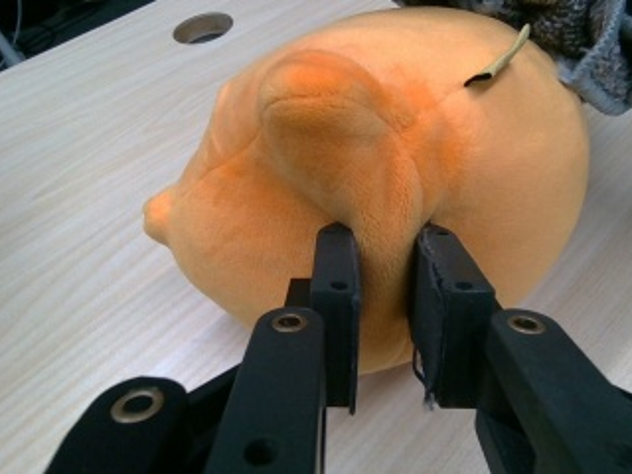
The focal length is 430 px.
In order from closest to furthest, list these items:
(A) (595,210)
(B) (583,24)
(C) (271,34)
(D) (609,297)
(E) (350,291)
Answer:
1. (E) (350,291)
2. (B) (583,24)
3. (D) (609,297)
4. (A) (595,210)
5. (C) (271,34)

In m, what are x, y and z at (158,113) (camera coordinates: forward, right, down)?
(0.289, -0.103, -0.082)

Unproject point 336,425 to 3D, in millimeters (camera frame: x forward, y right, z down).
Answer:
(154, 8, 68)

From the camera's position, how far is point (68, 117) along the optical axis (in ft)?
0.991

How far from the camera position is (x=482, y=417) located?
7.5 cm

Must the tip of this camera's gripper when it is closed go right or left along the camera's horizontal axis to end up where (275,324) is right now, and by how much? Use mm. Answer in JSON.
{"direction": "left", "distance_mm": 25}

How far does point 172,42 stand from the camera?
345mm

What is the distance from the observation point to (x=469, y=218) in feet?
0.349

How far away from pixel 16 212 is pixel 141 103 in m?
0.104

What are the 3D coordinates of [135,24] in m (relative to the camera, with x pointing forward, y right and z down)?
(0.373, -0.154, -0.181)

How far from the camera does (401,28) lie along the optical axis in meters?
0.112

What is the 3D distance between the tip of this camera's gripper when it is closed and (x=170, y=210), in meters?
0.068

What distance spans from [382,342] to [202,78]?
0.265 m

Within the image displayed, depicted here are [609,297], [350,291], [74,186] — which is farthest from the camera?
[74,186]

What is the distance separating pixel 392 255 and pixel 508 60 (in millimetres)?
58

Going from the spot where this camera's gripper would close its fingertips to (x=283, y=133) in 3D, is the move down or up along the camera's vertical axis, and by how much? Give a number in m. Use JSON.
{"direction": "up", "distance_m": 0.028}

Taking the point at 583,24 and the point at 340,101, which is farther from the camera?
the point at 583,24

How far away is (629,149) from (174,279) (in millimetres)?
239

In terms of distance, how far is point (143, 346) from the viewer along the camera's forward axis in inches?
7.34

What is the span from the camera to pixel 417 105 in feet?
0.307

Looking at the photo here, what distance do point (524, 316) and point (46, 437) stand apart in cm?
18.1

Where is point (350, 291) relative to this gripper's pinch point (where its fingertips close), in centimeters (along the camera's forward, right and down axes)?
(-3.7, -1.2, 0.3)

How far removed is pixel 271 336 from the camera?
0.222 ft

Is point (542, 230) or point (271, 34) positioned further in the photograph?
point (271, 34)

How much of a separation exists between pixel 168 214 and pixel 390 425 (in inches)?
4.13

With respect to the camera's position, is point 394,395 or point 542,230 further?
point 394,395

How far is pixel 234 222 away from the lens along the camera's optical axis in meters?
0.112
